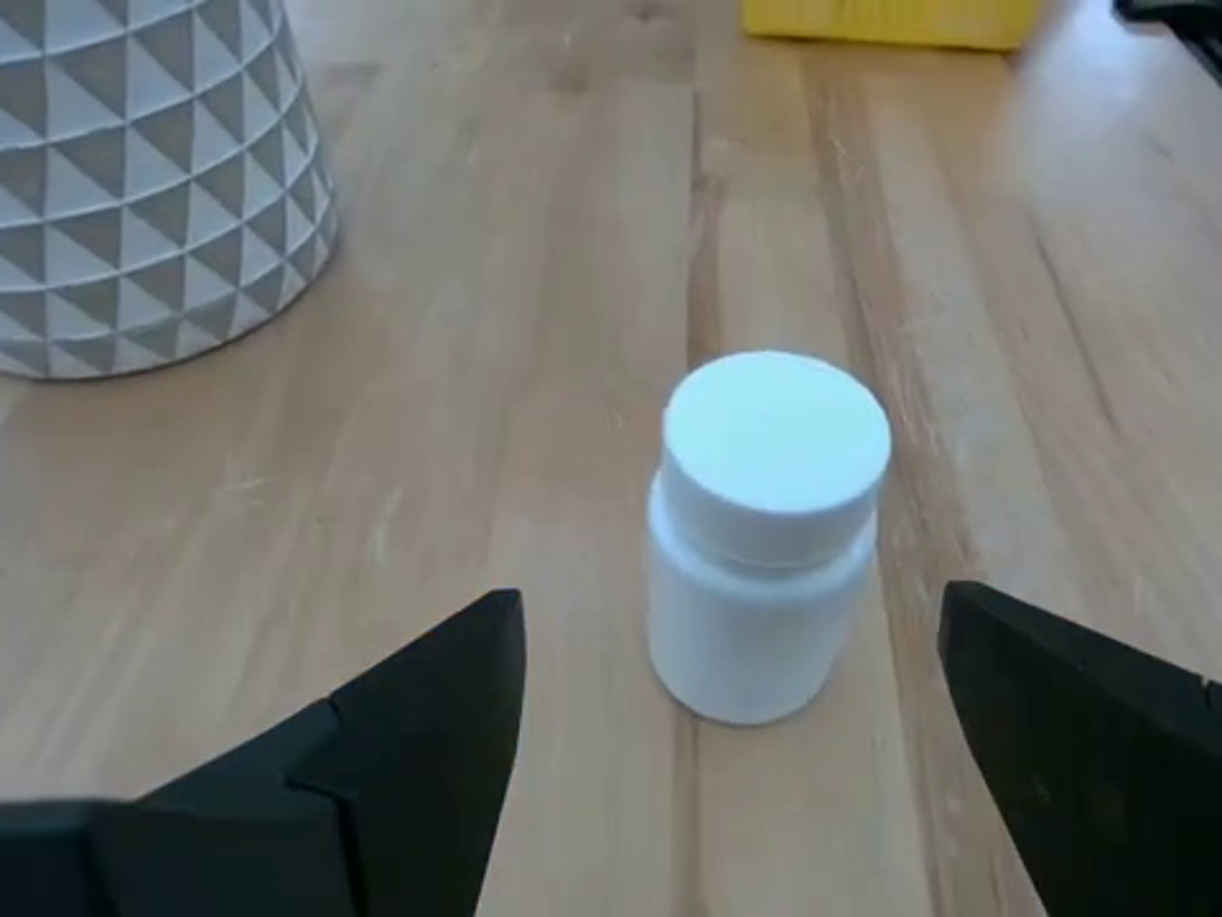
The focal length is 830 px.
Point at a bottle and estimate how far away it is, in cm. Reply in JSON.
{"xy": [777, 441], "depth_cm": 13.5}
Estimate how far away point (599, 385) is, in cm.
25.2
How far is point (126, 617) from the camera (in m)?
0.194
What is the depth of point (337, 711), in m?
0.072
